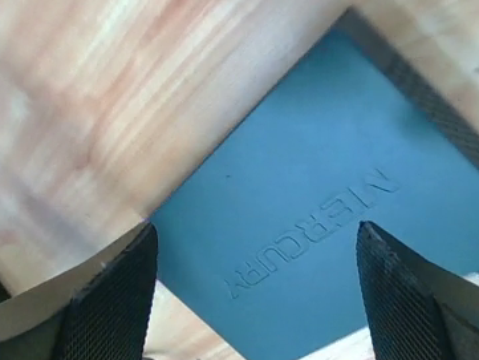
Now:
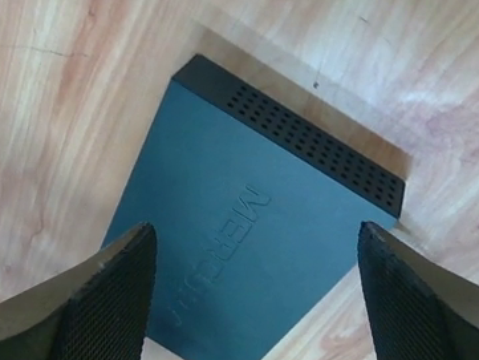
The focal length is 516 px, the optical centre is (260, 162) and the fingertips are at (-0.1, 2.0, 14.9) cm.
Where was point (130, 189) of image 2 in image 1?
[230, 139]
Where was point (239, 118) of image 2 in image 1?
[399, 89]
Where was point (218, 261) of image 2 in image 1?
[305, 240]
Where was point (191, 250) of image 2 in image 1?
[277, 223]
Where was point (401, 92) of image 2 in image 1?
out of view
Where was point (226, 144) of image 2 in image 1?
[371, 114]
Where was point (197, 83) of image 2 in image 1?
[359, 38]
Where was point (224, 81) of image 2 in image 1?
[381, 43]
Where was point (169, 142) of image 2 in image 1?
[299, 95]
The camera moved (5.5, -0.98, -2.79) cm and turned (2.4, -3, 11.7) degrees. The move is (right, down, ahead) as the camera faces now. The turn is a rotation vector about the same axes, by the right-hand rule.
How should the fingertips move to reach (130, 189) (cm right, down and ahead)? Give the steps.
Same point in image 1: (230, 139)
Lens distortion: small
Corrected for the turn = (230, 139) rotated by (-2.4, 3, -11.7) degrees = (255, 164)
Shift in x = 255 − 130 = 125 px
Pixels from centre = 255 − 260 = -5 px
Depth = (focal length × move right − pixels from centre × move ahead) ÷ shift = (516 × 5.5 − (-5) × (-2.79)) ÷ 125 = (2838 − 13.95) ÷ 125 = 2824.05 ÷ 125 = 22.6 cm
Right of the camera = (x − centre x) × depth ÷ focal length = (130 − 260) × 22.6 ÷ 516 = -5.7 cm
Down from the camera = (y − centre y) × depth ÷ focal length = (189 − 162) × 22.6 ÷ 516 = 1.2 cm
From the fingertips = (right, down, depth) − fingertips = (-5.7, 1.2, 22.6) − (-0.1, 2.0, 14.9) = (-5.6, -0.8, 7.7) cm
Between the fingers? no
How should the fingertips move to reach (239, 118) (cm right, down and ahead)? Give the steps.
Same point in image 1: (399, 89)
Lens distortion: small
Corrected for the turn = (399, 89) rotated by (-2.4, 3, -11.7) degrees = (411, 80)
Shift in x = 411 − 239 = 172 px
Pixels from centre = 411 − 260 = 151 px
Depth = (focal length × move right − pixels from centre × move ahead) ÷ shift = (516 × 5.5 − 151 × (-2.79)) ÷ 172 = (2838 − (-421.29)) ÷ 172 = 3259.29 ÷ 172 = 18.9 cm
Right of the camera = (x − centre x) × depth ÷ focal length = (239 − 260) × 18.9 ÷ 516 = -0.8 cm
Down from the camera = (y − centre y) × depth ÷ focal length = (118 − 162) × 18.9 ÷ 516 = -1.6 cm
From the fingertips = (right, down, depth) − fingertips = (-0.8, -1.6, 18.9) − (-0.1, 2.0, 14.9) = (-0.7, -3.6, 4.0) cm
Between the fingers? no
